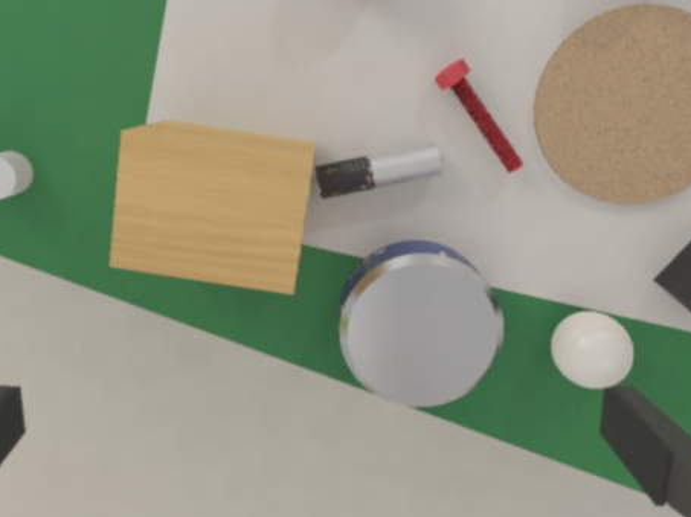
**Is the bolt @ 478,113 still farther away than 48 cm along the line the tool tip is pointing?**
nope

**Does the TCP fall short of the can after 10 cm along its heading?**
yep

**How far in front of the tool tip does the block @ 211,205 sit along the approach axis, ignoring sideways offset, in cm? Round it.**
roughly 16 cm

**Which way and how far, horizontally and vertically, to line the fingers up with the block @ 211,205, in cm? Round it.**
left: 4 cm; up: 0 cm

